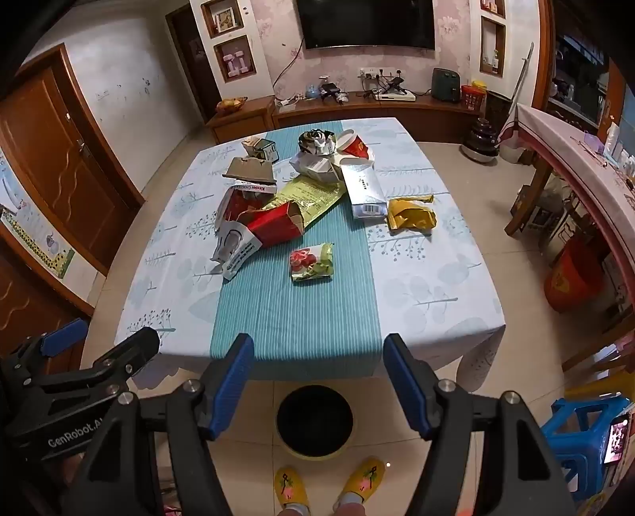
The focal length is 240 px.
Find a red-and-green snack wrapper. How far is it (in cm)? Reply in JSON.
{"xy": [312, 262], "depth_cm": 32.5}
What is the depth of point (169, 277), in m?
0.382
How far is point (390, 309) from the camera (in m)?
0.296
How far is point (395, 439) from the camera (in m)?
0.687
